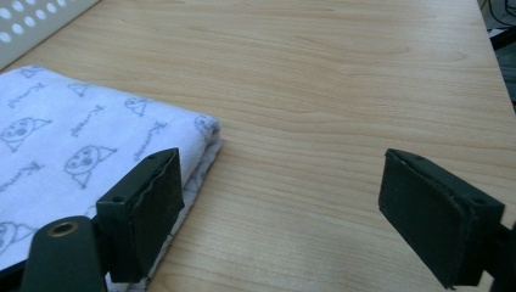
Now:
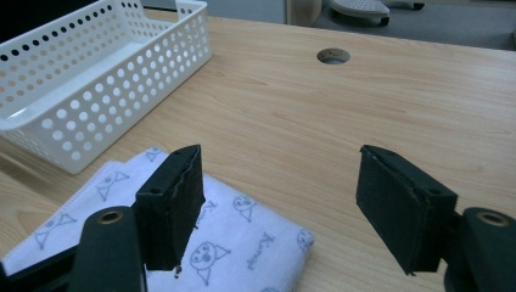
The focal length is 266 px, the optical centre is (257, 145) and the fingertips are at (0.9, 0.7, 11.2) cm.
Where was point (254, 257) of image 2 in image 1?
[142, 147]
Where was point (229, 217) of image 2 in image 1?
[118, 115]
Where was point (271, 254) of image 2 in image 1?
[161, 139]
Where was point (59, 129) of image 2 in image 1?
out of view
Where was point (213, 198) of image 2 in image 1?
[101, 102]
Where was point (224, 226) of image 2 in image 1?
[111, 126]
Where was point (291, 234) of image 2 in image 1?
[188, 118]
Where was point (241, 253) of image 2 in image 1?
[129, 148]
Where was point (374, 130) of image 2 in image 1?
[300, 29]
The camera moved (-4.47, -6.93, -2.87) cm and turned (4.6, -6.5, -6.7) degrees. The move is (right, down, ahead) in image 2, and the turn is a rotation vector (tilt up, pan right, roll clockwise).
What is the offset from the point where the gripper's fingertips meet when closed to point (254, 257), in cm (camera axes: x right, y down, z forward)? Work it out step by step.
In image 1: (142, 147)
Lens distortion: small
With the camera's turn undone = (142, 147) rotated by (-4.6, 6.5, 6.7) degrees = (175, 157)
Parallax in y = 157 - 257 = -100 px
Pixels from centre = 157 - 145 = 12 px
Depth = (focal length * move down - pixels from centre * move ahead) / parallax = (266 * (-6.93) - 12 * (-2.87)) / (-100) = (-1843.38 - (-34.44)) / (-100) = -1808.94 / (-100) = 18.1 cm
Right of the camera = (x - centre x) * depth / focal length = (254 - 257) * 18.1 / 266 = -0.2 cm
Down from the camera = (y - centre y) * depth / focal length = (257 - 145) * 18.1 / 266 = 7.6 cm
Offset = (right, down, depth) - fingertips = (-0.2, 7.6, 18.1) - (0.9, 0.7, 11.2) = (-1.1, 6.9, 6.9) cm
Between the fingers? no
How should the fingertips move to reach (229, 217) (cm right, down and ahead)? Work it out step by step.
In image 1: (118, 115)
Lens distortion: small
With the camera's turn undone = (118, 115) rotated by (-4.6, 6.5, 6.7) degrees = (158, 124)
Parallax in y = 124 - 217 = -93 px
Pixels from centre = 124 - 145 = -21 px
Depth = (focal length * move down - pixels from centre * move ahead) / parallax = (266 * (-6.93) - (-21) * (-2.87)) / (-93) = (-1843.38 - 60.27) / (-93) = -1903.65 / (-93) = 20.5 cm
Right of the camera = (x - centre x) * depth / focal length = (229 - 257) * 20.5 / 266 = -2.2 cm
Down from the camera = (y - centre y) * depth / focal length = (217 - 145) * 20.5 / 266 = 5.5 cm
Offset = (right, down, depth) - fingertips = (-2.2, 5.5, 20.5) - (0.9, 0.7, 11.2) = (-3.1, 4.8, 9.3) cm
Between the fingers? no
